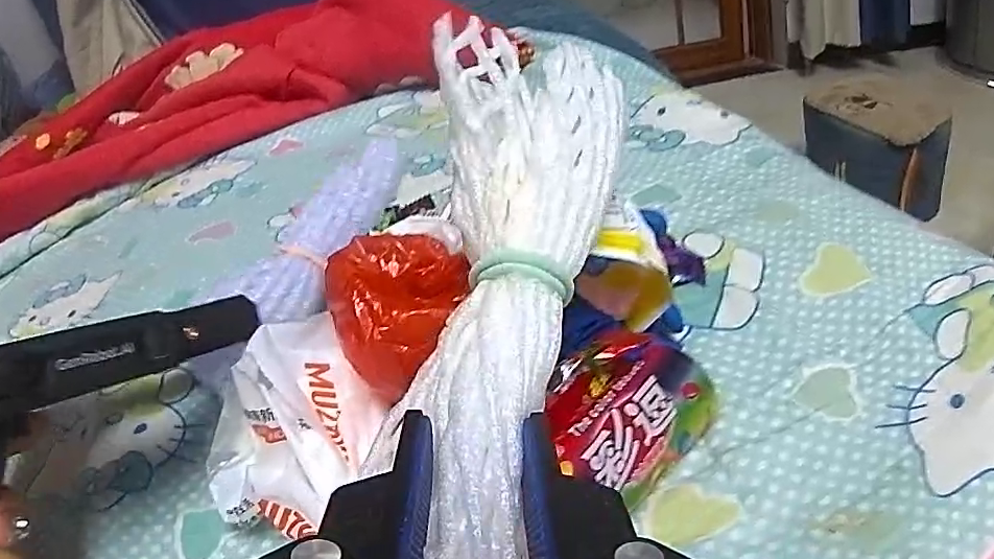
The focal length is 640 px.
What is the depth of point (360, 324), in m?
0.170
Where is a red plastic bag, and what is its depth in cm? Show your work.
Location: (389, 289)
Edges: (346, 357), (426, 235)
Size in pixels = sqrt((426 - 346)**2 + (357 - 235)**2) = 146 px
Real size ~ 4.1 cm
Distance = focal length * real size / size in pixels = 640 * 4.1 / 146 = 18.0 cm
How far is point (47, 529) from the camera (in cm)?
21.8
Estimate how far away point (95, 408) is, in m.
0.271
